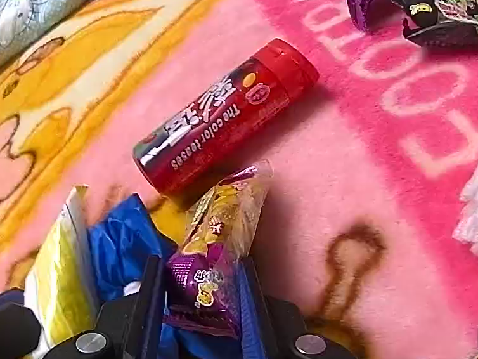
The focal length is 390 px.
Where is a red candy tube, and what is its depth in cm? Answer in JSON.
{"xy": [225, 118], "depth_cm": 17.1}
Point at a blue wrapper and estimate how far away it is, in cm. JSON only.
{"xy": [121, 247], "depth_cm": 14.5}
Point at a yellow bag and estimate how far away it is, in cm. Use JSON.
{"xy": [63, 283], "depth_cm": 13.9}
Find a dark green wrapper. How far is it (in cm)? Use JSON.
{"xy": [444, 10], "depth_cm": 14.8}
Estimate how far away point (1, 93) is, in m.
0.415
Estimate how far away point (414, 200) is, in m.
0.131
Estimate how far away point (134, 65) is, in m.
0.284
